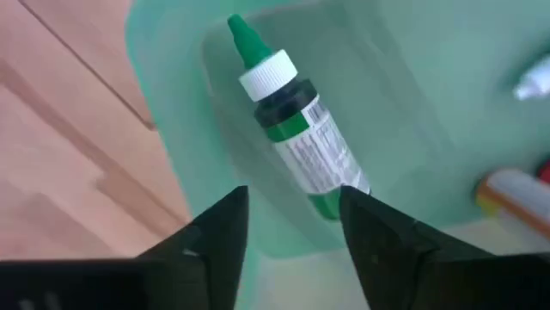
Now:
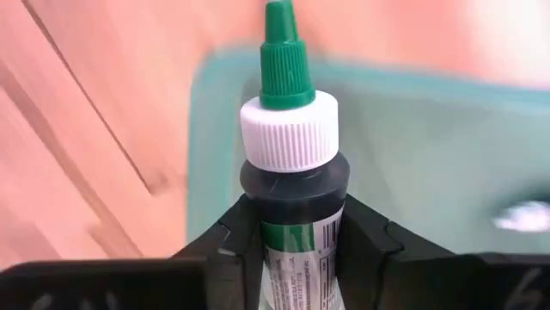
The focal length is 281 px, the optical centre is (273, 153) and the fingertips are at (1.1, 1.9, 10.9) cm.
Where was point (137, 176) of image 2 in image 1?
[134, 117]
